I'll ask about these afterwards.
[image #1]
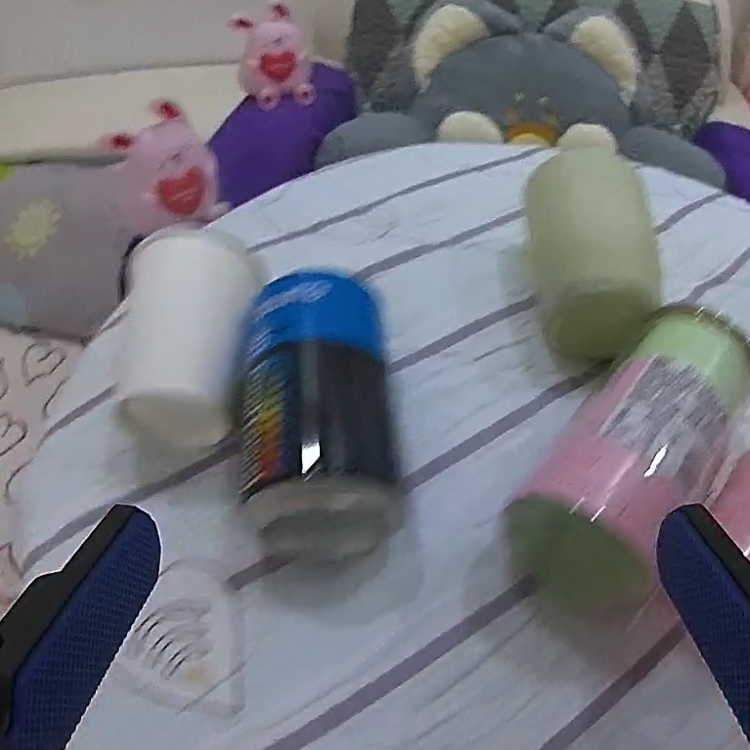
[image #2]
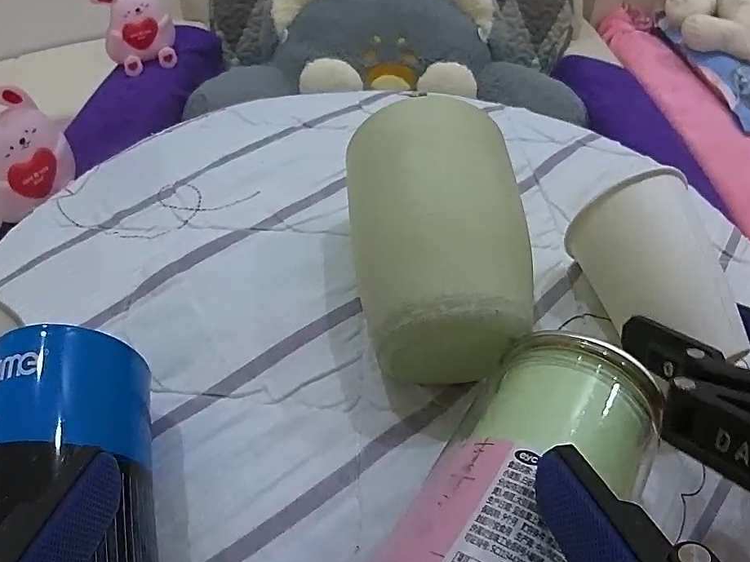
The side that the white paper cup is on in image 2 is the right.
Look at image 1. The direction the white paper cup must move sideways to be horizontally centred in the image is right.
